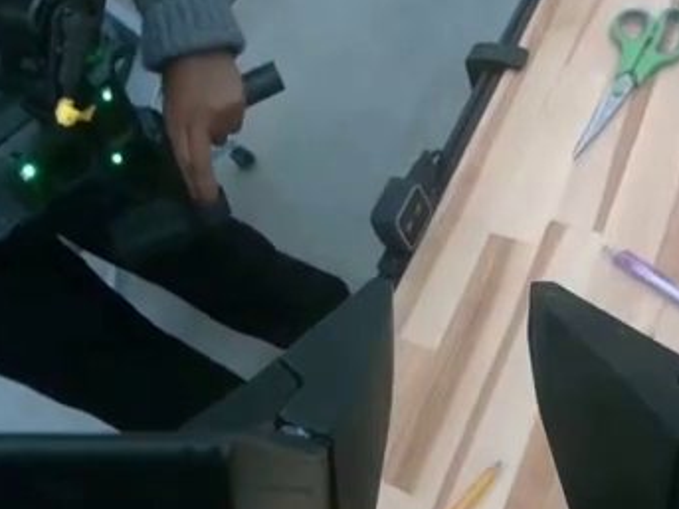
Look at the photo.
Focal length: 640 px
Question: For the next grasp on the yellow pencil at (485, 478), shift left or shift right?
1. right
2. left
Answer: 1

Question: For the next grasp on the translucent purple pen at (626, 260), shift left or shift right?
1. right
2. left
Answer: 1

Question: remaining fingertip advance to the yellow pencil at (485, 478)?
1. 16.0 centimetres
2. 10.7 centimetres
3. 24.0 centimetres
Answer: 3

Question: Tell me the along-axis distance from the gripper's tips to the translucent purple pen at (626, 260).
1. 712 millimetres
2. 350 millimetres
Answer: 2

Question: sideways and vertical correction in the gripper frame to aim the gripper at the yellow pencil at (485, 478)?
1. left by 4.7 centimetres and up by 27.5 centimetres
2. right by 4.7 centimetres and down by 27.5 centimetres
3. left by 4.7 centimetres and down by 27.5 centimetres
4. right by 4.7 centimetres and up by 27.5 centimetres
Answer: 2

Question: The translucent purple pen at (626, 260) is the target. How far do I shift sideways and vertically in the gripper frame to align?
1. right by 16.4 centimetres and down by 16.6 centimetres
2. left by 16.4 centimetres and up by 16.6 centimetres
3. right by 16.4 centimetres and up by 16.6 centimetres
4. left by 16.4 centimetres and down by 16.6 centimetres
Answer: 1

